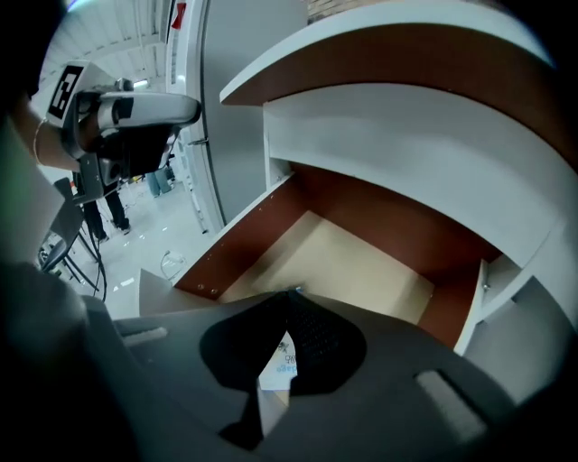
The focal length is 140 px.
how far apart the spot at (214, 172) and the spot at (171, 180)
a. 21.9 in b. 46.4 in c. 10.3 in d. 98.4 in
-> d
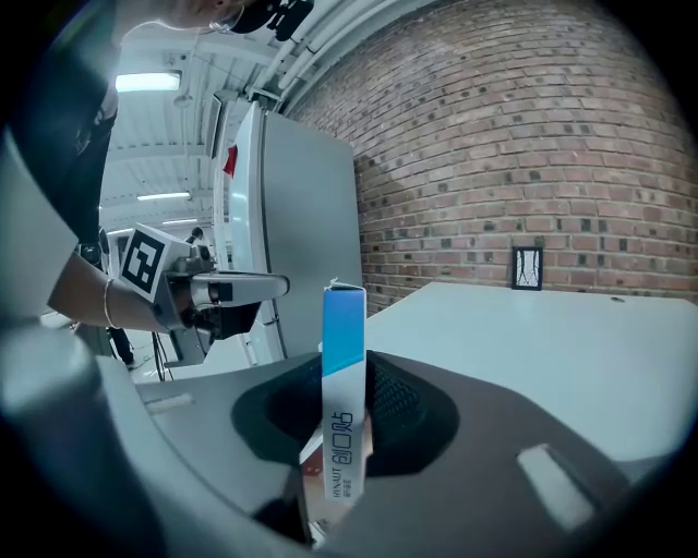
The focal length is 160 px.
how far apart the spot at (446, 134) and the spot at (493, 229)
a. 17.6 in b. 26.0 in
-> a
